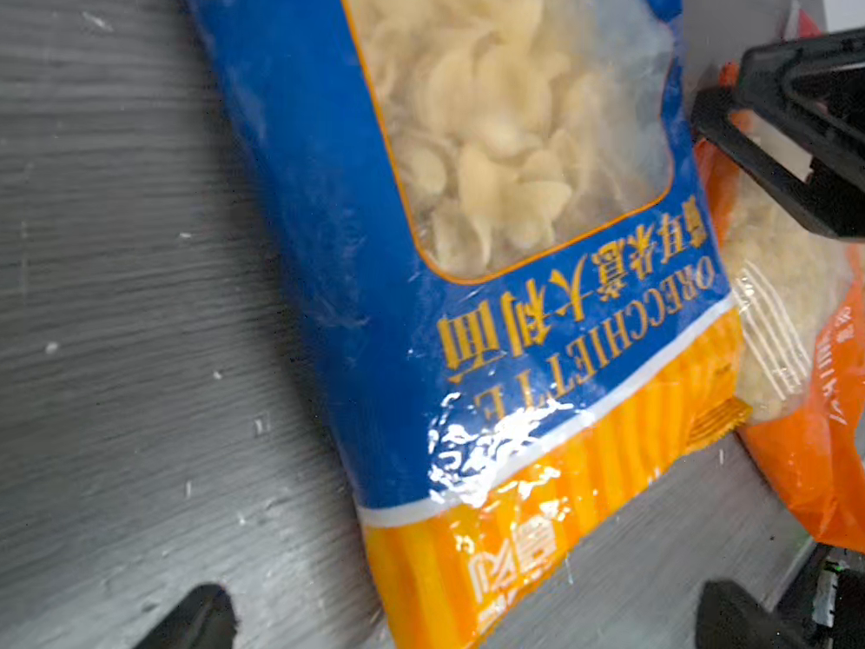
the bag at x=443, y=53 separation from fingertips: 12 cm
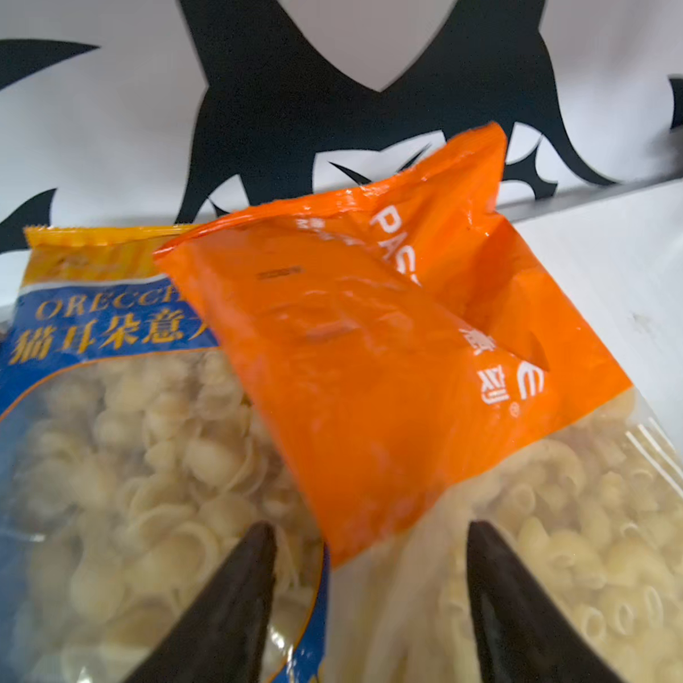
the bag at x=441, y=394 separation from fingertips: 5 cm
